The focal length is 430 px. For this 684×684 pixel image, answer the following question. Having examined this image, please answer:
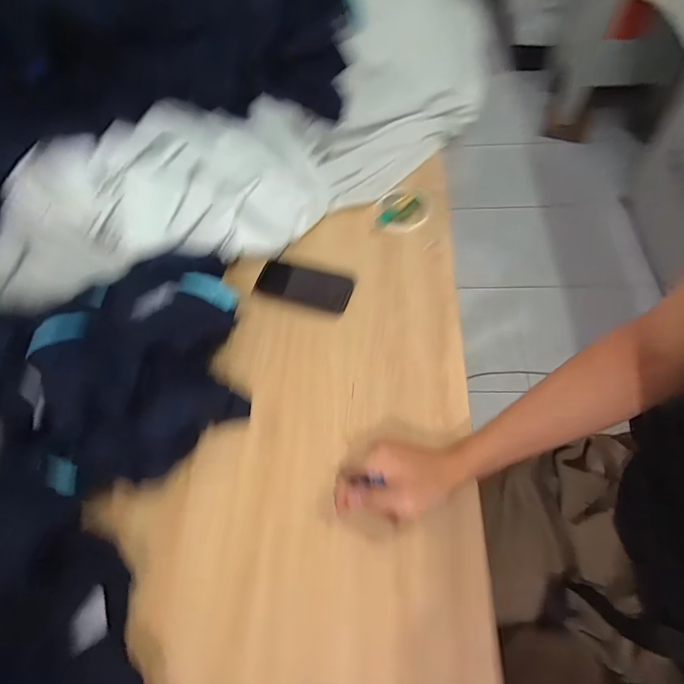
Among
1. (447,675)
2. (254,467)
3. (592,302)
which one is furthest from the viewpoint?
(592,302)

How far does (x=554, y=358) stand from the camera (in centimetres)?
143.6

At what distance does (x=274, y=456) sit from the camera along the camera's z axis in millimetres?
615

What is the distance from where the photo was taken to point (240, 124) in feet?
2.26

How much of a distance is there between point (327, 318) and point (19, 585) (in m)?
0.43

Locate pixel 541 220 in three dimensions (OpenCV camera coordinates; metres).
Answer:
(0.829, -0.509, 1.698)

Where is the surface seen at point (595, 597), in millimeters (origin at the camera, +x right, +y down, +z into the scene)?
(262, 258, 460)

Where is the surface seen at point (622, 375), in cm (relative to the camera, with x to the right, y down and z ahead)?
(28.7, 3.3, 43.0)

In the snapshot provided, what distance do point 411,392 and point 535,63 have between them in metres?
2.32

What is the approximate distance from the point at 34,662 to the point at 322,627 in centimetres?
27.0

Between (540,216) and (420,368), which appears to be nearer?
(420,368)

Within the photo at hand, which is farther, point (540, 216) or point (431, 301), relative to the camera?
point (540, 216)

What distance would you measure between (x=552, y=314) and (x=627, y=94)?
50.29 inches

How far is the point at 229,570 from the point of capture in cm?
55.9

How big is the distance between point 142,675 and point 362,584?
237mm

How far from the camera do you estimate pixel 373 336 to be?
640 millimetres

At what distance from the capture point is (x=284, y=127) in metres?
0.73

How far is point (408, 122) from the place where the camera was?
31.67 inches

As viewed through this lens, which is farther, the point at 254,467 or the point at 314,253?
the point at 314,253

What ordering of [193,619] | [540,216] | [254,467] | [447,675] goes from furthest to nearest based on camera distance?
[540,216] > [254,467] > [193,619] > [447,675]

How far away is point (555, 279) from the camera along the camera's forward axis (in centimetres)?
156.1

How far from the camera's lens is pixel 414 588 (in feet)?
1.76

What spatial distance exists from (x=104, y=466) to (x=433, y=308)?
47.7cm
